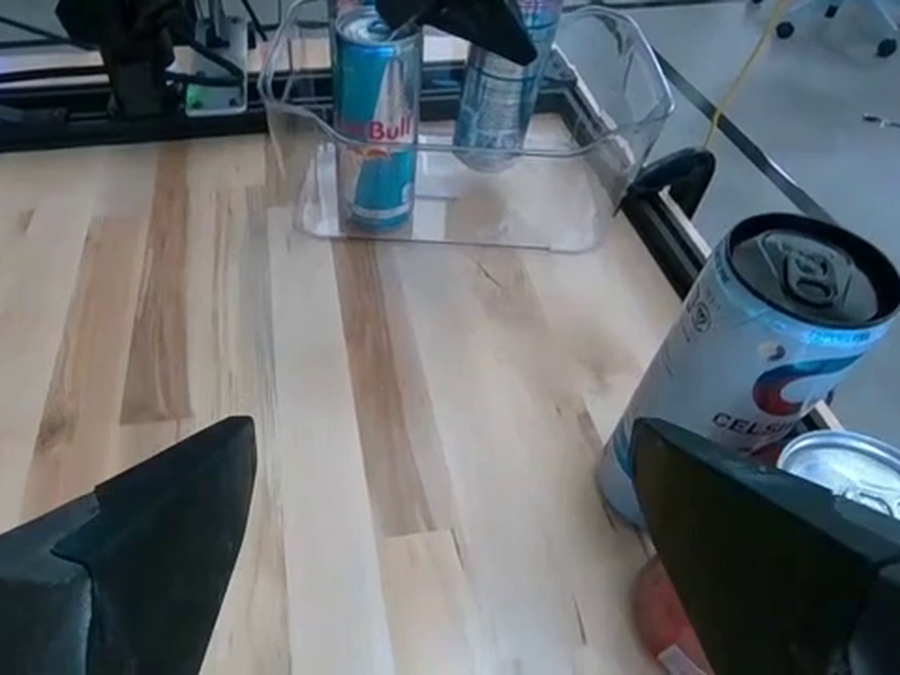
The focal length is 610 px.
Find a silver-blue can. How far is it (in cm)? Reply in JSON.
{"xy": [795, 293], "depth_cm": 19.2}
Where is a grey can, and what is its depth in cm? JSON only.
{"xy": [840, 460], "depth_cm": 18.9}
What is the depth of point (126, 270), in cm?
41.6
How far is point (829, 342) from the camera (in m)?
0.19
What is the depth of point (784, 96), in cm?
231.2
